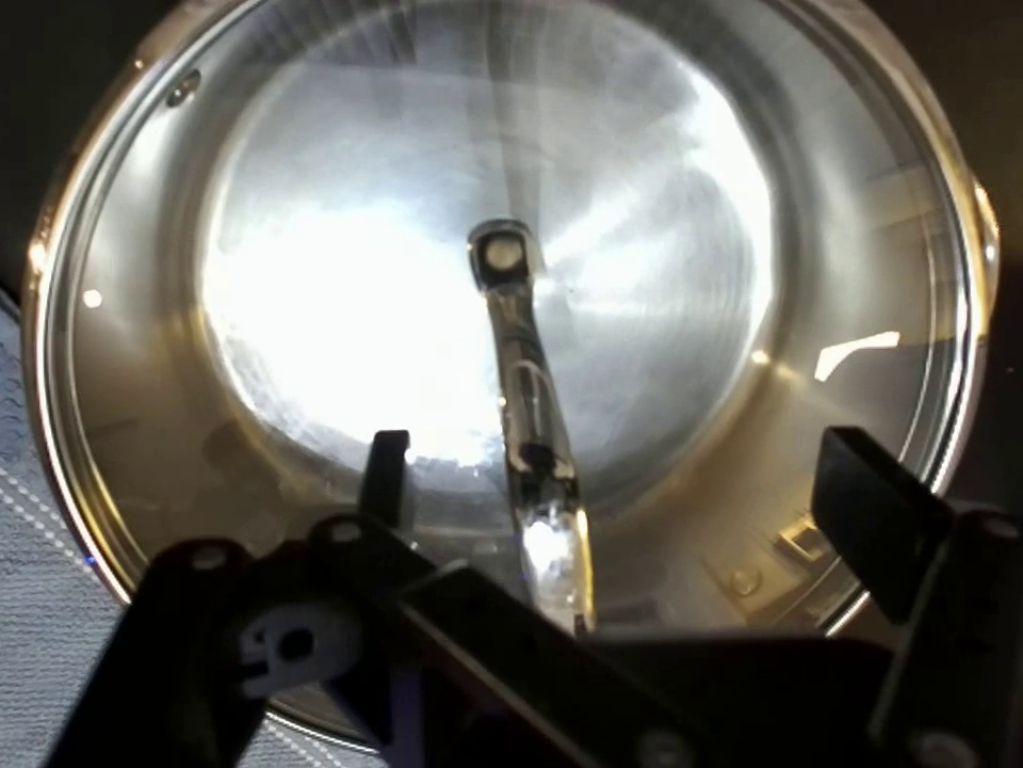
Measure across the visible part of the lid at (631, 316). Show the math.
True size ≈ 24.3 cm
Edges: (31, 316), (983, 316)
Size in pixels = 983 - 31 = 952 px
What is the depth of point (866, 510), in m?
0.14
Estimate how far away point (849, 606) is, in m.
0.25
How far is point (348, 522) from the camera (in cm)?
11.8
